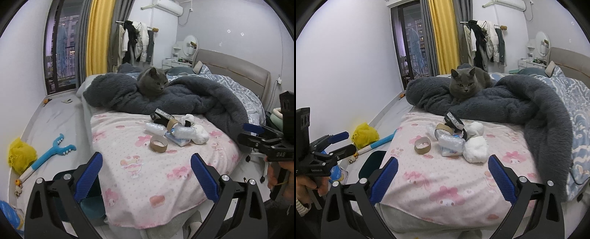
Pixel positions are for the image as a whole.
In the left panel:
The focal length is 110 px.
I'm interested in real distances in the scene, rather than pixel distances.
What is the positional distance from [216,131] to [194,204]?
0.31 meters

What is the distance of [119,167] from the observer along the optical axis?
24.6cm

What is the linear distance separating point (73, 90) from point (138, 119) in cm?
202.8

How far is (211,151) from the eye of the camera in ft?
0.98

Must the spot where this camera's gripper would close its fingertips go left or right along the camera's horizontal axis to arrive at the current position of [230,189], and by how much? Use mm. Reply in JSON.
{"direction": "right", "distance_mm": 56}

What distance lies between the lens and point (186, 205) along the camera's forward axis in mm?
191

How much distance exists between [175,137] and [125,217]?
248 mm

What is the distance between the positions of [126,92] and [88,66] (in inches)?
67.69

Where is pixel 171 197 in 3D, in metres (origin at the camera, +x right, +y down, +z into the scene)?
(0.051, 0.150, 0.184)

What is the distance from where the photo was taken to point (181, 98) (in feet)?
1.61

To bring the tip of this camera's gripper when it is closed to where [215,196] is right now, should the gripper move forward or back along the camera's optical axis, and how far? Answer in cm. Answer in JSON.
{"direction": "back", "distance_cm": 7.5}

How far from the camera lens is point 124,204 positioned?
0.19 m

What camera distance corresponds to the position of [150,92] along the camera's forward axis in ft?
1.64

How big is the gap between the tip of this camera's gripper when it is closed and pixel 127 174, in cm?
13.8

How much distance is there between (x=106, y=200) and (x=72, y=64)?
2653 millimetres

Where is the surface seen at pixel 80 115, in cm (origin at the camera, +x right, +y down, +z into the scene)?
(-79.2, -8.1, 121.7)

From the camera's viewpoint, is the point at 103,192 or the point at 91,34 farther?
the point at 91,34

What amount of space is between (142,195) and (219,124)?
1.391 feet

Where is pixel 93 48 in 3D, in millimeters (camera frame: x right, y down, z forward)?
(-897, -1259, 1485)

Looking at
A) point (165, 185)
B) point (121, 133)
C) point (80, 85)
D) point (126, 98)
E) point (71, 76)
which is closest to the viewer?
point (165, 185)

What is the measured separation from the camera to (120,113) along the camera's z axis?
0.45 metres

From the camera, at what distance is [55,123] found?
1030 millimetres

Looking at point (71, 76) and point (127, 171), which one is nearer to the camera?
point (127, 171)

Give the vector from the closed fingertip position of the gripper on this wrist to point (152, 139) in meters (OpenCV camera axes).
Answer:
(0.016, 0.012, 0.171)

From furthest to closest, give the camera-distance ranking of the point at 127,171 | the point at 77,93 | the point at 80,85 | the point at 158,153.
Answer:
the point at 80,85 → the point at 77,93 → the point at 158,153 → the point at 127,171

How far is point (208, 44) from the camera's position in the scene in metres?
1.64

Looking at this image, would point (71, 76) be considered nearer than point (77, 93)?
No
